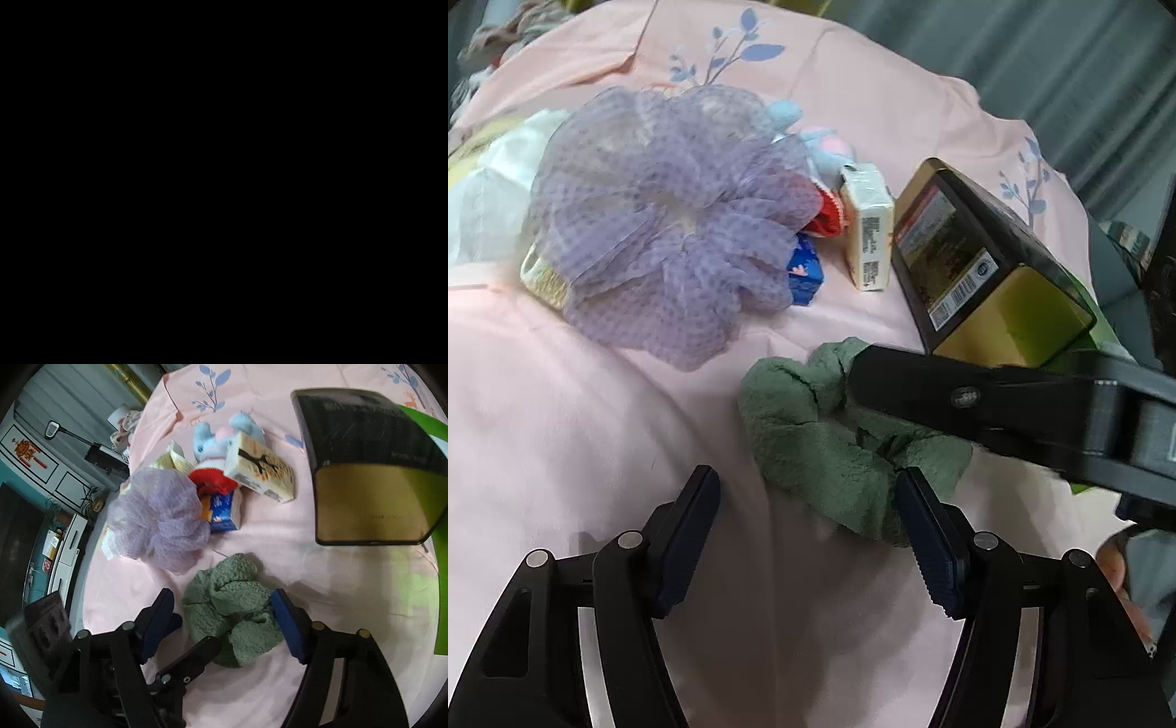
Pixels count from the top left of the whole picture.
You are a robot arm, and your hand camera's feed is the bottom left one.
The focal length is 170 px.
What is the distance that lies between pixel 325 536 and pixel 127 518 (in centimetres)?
19.2

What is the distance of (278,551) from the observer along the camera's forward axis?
15.4cm

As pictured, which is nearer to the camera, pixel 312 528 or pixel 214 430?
pixel 312 528

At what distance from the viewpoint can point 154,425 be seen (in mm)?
475

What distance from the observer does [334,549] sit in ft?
0.422

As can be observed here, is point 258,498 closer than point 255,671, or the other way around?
point 255,671

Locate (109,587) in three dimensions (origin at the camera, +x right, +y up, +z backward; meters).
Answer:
(-0.215, -0.075, -0.262)

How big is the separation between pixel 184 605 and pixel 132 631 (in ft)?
0.273

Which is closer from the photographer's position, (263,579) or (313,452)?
(313,452)

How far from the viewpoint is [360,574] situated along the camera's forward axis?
10.9cm

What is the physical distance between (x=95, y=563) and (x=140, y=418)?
0.568m

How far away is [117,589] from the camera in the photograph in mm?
247

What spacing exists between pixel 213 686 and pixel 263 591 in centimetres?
10.6

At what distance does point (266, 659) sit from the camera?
0.385 feet

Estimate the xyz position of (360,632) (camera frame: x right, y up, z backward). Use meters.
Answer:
(0.074, -0.046, -0.063)

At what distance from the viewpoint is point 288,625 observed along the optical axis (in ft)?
0.274

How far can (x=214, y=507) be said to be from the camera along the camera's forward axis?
17.9 centimetres

